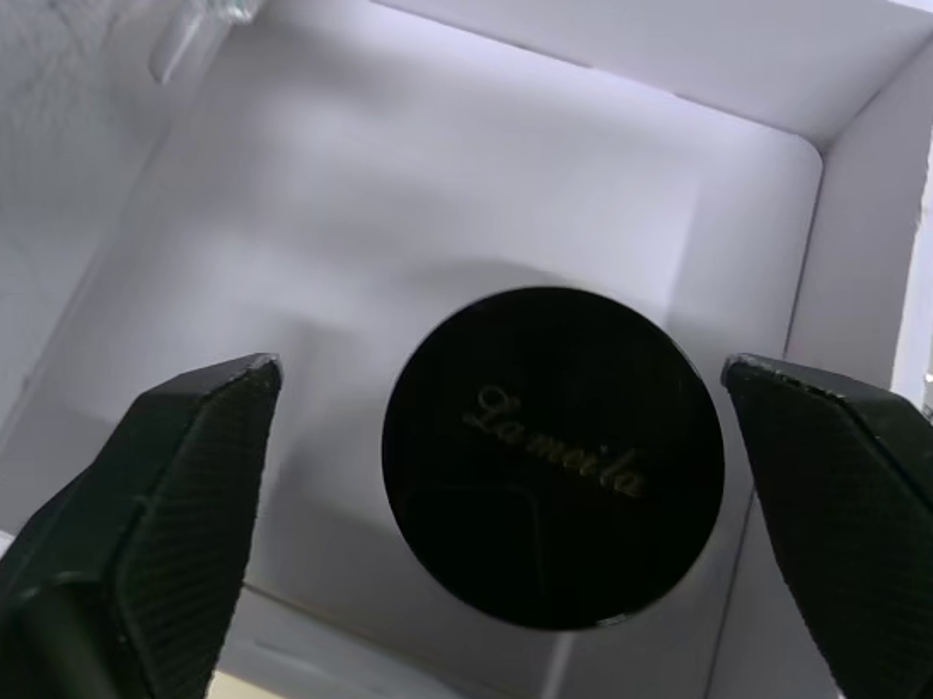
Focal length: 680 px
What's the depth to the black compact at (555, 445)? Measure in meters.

Approx. 0.084m

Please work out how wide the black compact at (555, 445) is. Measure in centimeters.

Approx. 4.2cm

